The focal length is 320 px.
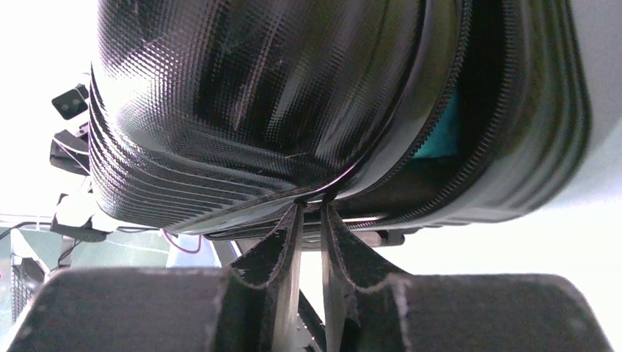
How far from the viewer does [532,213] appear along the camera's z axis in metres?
0.193

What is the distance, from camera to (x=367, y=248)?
0.092 meters

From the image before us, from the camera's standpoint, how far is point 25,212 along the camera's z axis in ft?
2.855

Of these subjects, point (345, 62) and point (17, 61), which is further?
point (17, 61)

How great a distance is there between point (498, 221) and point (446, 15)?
0.489 feet

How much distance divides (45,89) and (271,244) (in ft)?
3.287

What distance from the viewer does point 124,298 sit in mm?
32

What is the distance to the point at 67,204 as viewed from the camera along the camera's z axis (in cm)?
69.0

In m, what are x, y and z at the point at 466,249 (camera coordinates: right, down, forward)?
(0.114, 0.055, 0.235)

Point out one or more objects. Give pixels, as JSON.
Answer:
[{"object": "zipper", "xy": [440, 109]}]

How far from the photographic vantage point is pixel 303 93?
0.329 ft

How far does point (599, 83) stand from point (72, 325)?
0.253m

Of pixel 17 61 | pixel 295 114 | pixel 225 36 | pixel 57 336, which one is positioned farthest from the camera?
pixel 17 61

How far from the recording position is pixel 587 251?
17.7 centimetres

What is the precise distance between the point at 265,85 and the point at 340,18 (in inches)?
1.14

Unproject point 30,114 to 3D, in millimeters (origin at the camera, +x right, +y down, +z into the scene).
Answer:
(-726, -157, 801)

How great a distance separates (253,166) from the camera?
125mm

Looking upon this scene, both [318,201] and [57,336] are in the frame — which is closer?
[57,336]
